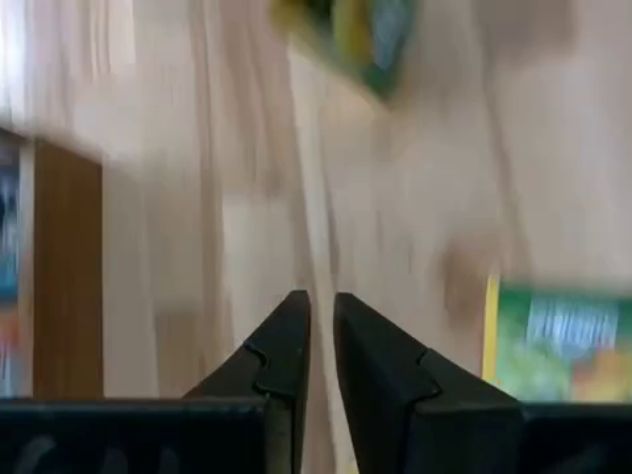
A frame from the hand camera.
If I poke the green packet near (573, 340) on its left side, will it slide toward the centre of the photo?
[1] yes [2] no
Answer: [2]
The green packet near (573, 340) should sit in the middle of the final image. Adding canvas is not allowed, only trimming: which side, left or right?
[1] left [2] right
Answer: [1]
